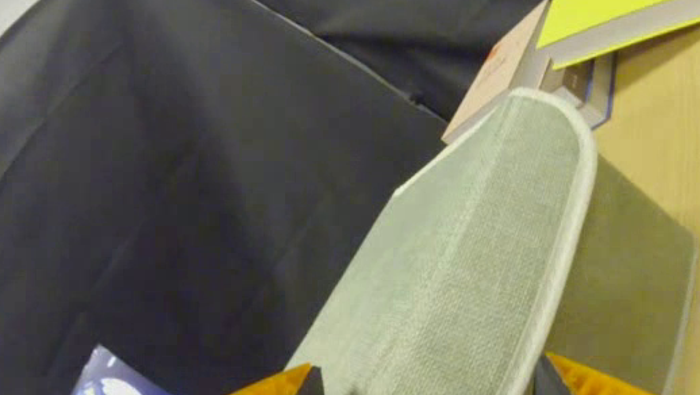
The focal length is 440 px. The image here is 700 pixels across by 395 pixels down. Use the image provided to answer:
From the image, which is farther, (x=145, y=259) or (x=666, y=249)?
(x=145, y=259)

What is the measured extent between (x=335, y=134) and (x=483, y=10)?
47.9cm

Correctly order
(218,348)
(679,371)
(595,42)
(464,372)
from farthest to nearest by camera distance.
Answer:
(218,348), (595,42), (679,371), (464,372)

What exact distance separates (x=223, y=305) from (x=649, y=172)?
3.052 feet

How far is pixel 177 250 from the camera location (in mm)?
989

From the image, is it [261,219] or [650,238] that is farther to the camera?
[261,219]

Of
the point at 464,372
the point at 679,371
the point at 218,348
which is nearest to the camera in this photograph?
the point at 464,372

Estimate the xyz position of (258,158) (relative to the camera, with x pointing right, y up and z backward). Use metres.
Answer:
(-0.222, 0.103, -1.030)

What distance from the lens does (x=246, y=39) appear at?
1.06m

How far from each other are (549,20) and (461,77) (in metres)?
0.51

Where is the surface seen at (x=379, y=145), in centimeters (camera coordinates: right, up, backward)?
(6.9, 14.5, -105.5)

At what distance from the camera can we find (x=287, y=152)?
103.7 cm

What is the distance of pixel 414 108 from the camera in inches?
42.30

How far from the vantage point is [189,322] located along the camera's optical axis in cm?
97.0

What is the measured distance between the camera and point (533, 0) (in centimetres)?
71.2

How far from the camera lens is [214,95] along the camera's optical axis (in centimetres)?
103.9

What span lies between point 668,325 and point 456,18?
2.800ft

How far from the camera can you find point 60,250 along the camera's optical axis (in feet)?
3.08

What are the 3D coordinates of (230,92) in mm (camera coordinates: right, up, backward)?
(-310, 295, -1044)

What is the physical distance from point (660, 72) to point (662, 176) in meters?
0.20

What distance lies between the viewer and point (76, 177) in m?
0.97

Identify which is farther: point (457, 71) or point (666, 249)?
point (457, 71)

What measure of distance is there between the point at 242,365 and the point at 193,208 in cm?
44.6
